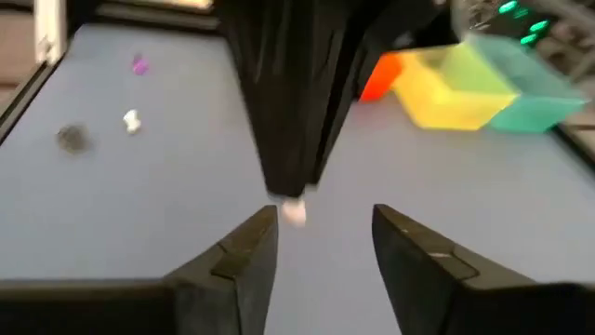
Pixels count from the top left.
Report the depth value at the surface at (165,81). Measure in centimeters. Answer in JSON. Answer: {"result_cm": 38.7}
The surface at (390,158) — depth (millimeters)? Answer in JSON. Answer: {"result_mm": 375}
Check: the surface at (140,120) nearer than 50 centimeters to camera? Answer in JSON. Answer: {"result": true}
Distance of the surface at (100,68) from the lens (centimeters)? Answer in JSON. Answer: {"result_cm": 38.0}
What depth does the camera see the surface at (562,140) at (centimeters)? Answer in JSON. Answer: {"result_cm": 47.4}
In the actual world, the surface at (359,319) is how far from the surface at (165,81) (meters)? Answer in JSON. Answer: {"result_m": 0.350}
